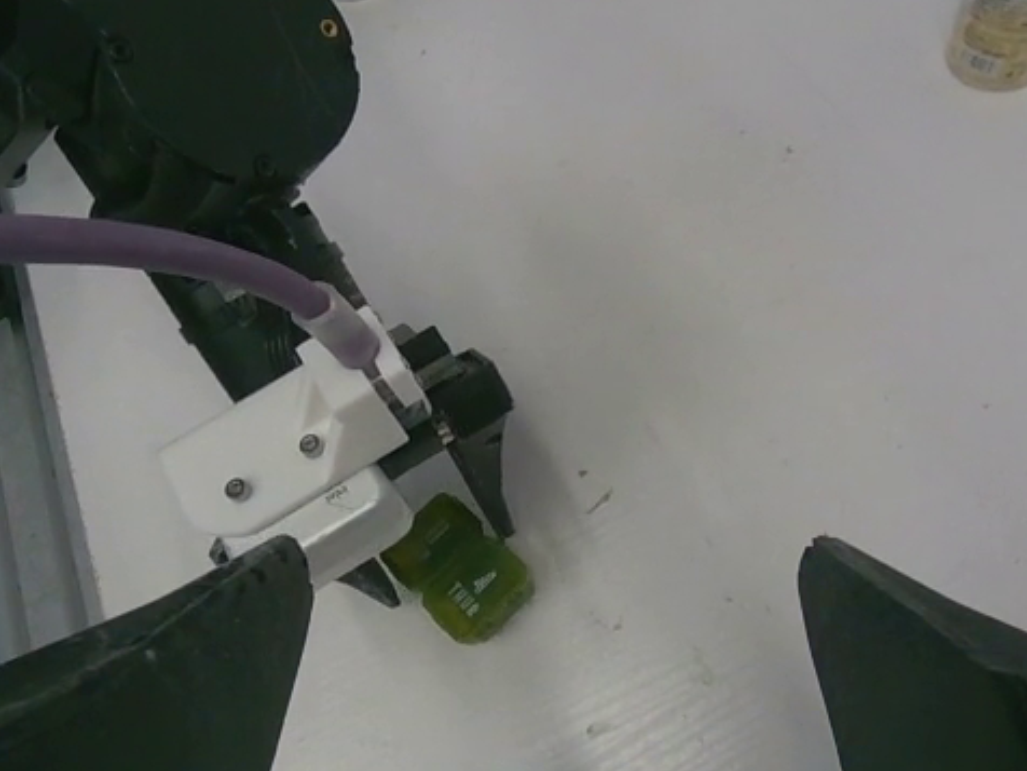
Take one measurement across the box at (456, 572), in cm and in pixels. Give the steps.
Real size ≈ 4.1 cm
Edges: (423, 606), (493, 536)
Apparent size = sqrt((493 - 423)^2 + (606 - 536)^2) = 99 px
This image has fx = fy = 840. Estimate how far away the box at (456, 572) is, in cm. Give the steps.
Distance from the camera = focal length * real size / apparent size = 840 * 4.1 / 99 = 34.8 cm
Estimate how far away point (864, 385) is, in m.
0.379
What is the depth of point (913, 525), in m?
0.350
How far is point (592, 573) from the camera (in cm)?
36.5
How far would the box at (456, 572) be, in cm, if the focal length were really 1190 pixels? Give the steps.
Distance from the camera = focal length * real size / apparent size = 1190 * 4.1 / 99 = 49.3 cm
